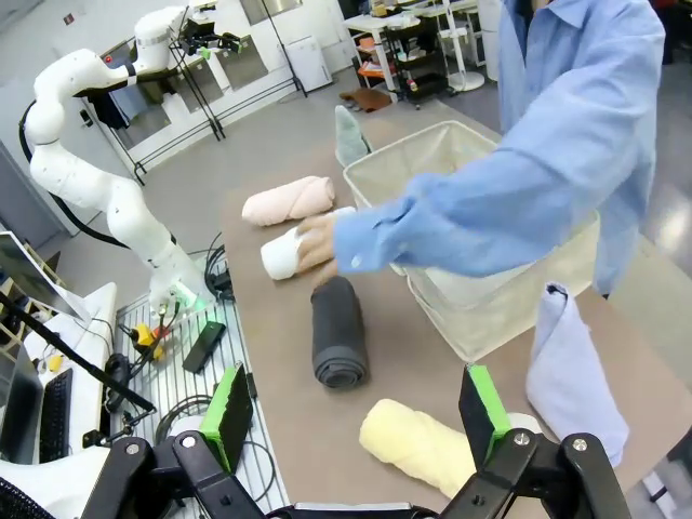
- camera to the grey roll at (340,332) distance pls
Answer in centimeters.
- approximately 60.7 centimeters
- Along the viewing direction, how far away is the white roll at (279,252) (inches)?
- approximately 31.2 inches
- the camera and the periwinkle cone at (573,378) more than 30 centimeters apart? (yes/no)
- yes
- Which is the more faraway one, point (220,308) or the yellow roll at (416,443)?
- point (220,308)
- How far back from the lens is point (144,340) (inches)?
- approximately 38.3 inches
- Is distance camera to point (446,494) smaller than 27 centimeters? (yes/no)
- no
